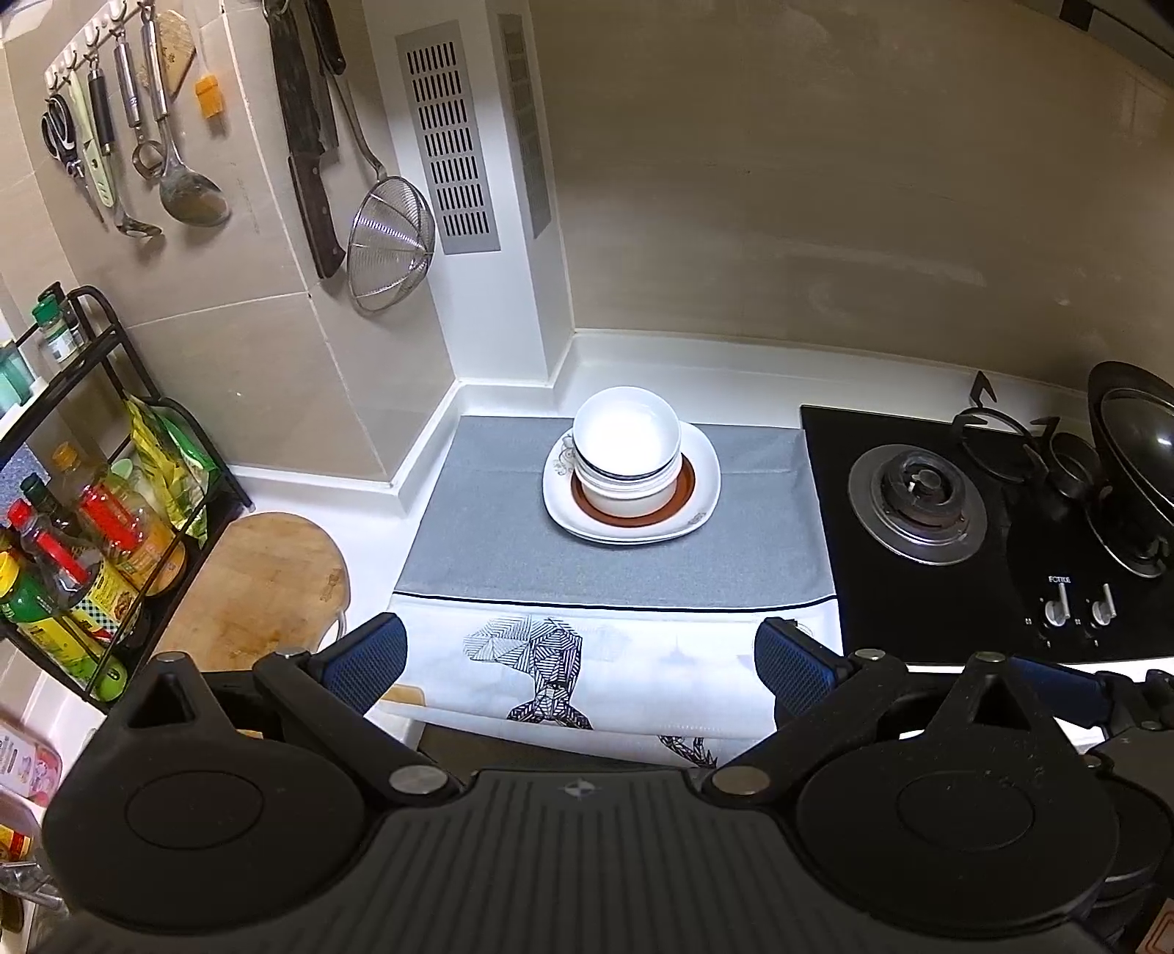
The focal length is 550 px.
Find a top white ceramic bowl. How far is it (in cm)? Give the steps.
Pixel: (625, 432)
Endpoints: (572, 433), (680, 433)
Apparent span = 680 − 572 = 108 px
Physical span ≈ 11.8 cm
Depth = focal length × physical span / apparent span = 550 × 11.8 / 108 = 60.1 cm
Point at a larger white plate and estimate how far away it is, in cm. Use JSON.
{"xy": [564, 511], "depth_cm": 63.1}
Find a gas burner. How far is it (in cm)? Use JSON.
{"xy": [910, 498], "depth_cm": 57.5}
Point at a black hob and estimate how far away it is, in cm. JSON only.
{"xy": [939, 574], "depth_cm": 53.9}
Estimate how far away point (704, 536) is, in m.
0.61
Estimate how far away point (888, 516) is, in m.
0.59
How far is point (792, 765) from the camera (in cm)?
6.4
